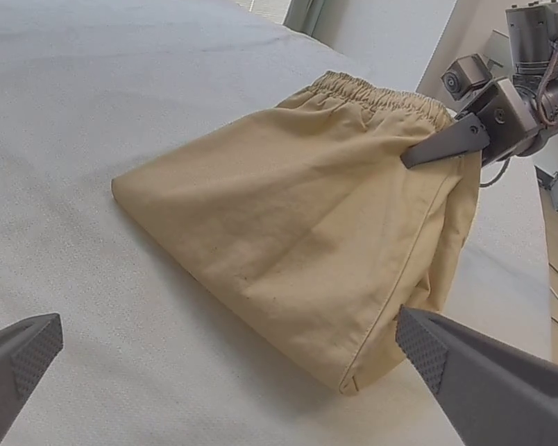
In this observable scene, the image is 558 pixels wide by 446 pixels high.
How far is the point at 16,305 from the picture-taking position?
7.88 inches

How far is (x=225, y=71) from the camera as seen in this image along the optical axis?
64.5cm

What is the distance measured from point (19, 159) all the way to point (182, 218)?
17.9 cm

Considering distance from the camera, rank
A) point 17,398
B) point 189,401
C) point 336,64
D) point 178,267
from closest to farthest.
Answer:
1. point 17,398
2. point 189,401
3. point 178,267
4. point 336,64

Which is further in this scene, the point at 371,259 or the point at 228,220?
the point at 228,220

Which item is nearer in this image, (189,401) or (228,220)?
(189,401)

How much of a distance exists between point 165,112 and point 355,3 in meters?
1.85

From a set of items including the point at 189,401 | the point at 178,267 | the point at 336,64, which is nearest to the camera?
the point at 189,401

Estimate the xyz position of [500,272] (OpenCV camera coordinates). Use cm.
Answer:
(29.1, 7.5, 45.3)

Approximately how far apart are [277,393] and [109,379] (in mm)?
108

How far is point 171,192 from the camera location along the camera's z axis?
27.3 centimetres

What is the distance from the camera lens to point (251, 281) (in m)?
0.24

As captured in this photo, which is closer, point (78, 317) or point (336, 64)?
point (78, 317)

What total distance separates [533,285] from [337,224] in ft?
1.27

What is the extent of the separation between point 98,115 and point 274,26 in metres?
1.07

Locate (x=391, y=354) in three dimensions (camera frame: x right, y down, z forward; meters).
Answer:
(0.068, 0.081, 0.218)

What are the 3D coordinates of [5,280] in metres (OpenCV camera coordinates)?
(-0.183, 0.049, 0.207)

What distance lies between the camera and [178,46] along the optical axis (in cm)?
67.7

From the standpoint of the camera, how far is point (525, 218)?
2.048ft

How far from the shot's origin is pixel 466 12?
1776 mm

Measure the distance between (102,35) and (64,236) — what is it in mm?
546

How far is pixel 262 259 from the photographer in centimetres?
24.1

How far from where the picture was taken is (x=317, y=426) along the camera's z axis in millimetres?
230
